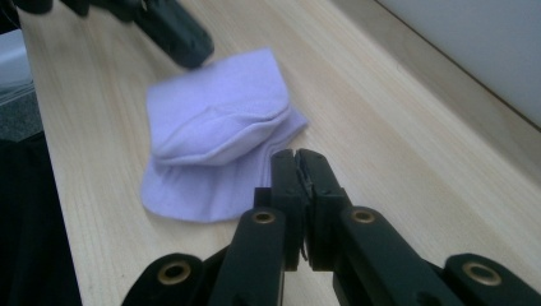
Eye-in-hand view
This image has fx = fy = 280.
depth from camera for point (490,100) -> Somewhere near 175 millimeters.
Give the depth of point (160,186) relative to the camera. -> 152 millimeters from the camera.
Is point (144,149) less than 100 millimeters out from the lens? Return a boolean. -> false
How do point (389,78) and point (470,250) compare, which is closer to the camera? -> I'd say point (470,250).
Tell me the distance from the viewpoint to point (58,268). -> 215 millimeters.
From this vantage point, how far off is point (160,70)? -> Its depth is about 204 millimeters.
